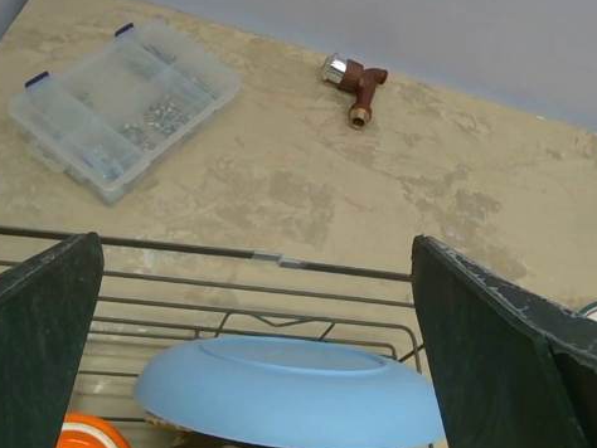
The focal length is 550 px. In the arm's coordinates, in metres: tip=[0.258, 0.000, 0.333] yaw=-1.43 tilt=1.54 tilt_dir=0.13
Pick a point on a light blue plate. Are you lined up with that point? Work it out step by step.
Light blue plate: at (289, 393)
Spot straight below the gripper: (181, 413)
Offset right in the picture ≈ 0.052 m
Offset up in the picture ≈ 0.009 m
Picture right, in the arm's axes = (cos(yaw), sin(yaw)) = (cos(-1.43), sin(-1.43)) = (0.140, -0.990)
Picture up, in the arm's axes = (-sin(yaw), cos(yaw)) = (0.990, 0.140)
Move = offset right × picture right + offset up × picture up = 0.052 × (0.140, -0.990) + 0.009 × (0.990, 0.140) = (0.016, -0.050) m
Target = tip + move = (0.258, 0.000) + (0.016, -0.050) = (0.274, -0.050) m
Distance to move = √(0.016² + (-0.050)²) = 0.052 m
Lined up (within 0.02 m)? 0.052 ≥ 0.02, so no
